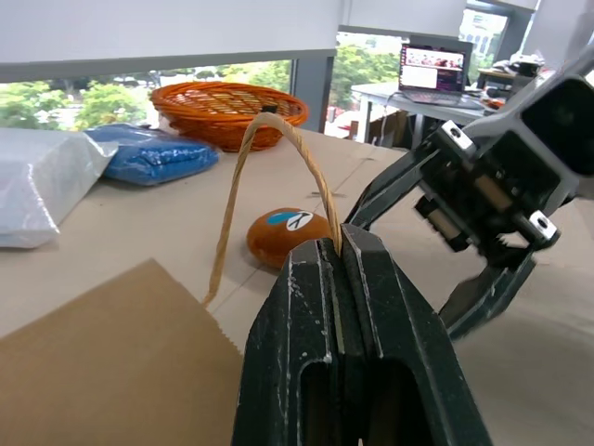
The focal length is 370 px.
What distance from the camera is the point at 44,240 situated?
1.137 feet

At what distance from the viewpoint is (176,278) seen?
0.327 meters

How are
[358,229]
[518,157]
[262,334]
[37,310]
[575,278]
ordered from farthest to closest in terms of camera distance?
[575,278] > [37,310] > [518,157] > [358,229] > [262,334]

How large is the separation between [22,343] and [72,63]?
625 millimetres

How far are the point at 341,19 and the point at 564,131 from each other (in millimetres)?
1393

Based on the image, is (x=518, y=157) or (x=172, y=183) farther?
(x=172, y=183)

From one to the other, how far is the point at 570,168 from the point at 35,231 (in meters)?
0.409

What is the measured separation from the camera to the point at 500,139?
0.550 feet

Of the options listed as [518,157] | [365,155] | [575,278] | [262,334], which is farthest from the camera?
[365,155]

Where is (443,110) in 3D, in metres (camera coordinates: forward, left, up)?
(1.297, -0.518, 0.412)

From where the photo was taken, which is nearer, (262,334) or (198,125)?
(262,334)

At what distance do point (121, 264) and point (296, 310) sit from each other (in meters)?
0.321

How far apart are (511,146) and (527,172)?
1.4cm

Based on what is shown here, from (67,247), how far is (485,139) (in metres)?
0.370

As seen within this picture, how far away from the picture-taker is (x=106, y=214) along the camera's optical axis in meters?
0.416

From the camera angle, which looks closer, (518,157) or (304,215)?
(518,157)

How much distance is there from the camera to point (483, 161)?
0.166 meters

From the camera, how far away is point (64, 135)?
0.410 meters

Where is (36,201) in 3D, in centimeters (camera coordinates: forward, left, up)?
(34.0, 24.5, 2.3)

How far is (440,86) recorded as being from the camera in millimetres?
1479

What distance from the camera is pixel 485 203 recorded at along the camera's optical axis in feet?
0.562

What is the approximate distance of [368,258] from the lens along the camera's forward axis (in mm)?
73

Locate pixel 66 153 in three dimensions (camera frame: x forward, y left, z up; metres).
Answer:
(0.394, 0.251, 0.078)
